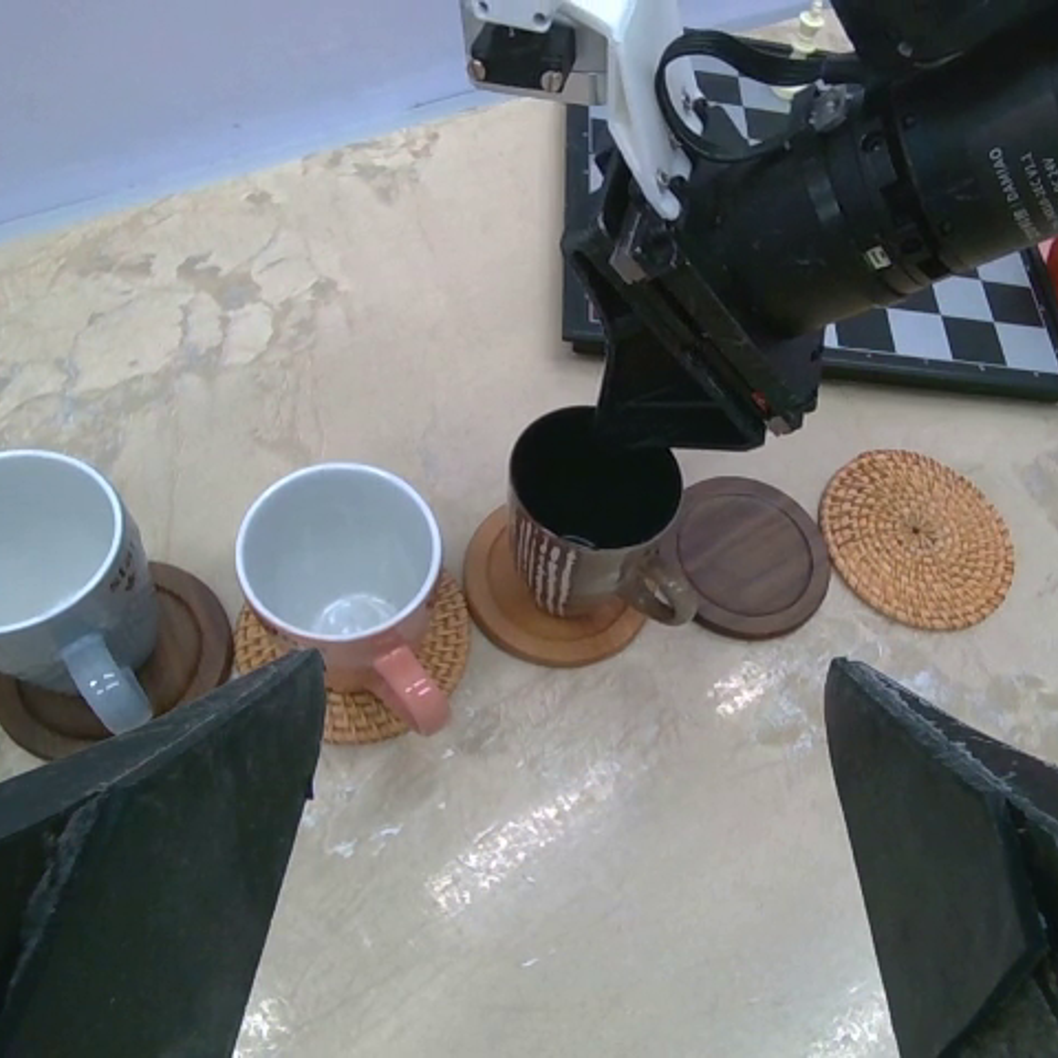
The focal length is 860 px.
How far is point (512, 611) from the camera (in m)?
0.388
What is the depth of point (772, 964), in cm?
34.0
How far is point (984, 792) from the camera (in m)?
0.087
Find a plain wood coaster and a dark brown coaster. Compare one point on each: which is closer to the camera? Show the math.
Plain wood coaster: at (549, 640), depth ≈ 38.5 cm
Dark brown coaster: at (56, 726), depth ≈ 33.2 cm
Comparison: 33.2 < 38.5
Answer: dark brown coaster
